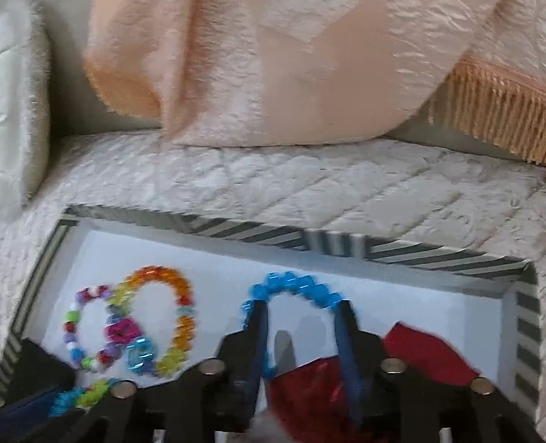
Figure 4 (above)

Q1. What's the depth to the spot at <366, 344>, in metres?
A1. 0.088 m

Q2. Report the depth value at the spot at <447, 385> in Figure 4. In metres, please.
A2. 0.065 m

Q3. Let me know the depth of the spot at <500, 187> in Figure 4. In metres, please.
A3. 0.154 m

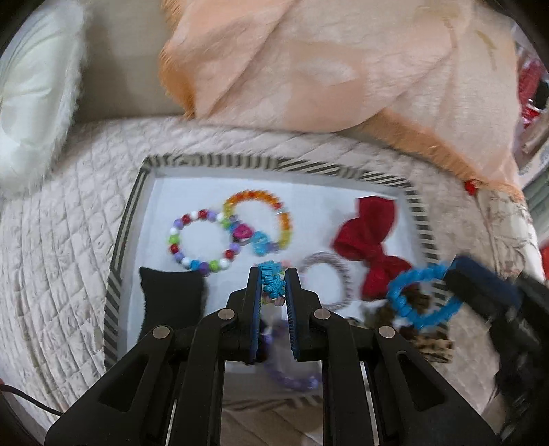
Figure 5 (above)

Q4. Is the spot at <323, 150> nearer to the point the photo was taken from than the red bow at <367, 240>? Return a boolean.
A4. false

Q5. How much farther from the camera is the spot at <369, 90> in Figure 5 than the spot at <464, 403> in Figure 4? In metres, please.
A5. 0.156 m

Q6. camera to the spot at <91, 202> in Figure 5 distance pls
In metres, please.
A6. 0.198 m

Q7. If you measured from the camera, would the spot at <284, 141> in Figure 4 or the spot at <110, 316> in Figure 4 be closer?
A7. the spot at <110, 316> in Figure 4

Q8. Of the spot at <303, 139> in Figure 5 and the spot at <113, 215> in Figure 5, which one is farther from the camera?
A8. the spot at <303, 139> in Figure 5

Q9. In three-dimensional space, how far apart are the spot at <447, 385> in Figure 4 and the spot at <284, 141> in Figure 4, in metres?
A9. 0.193 m

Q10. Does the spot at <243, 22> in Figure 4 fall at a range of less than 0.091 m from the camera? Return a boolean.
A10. false

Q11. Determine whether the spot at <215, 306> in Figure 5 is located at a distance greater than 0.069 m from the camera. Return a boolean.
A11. true

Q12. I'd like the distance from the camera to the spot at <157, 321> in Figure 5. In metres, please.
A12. 0.123 m

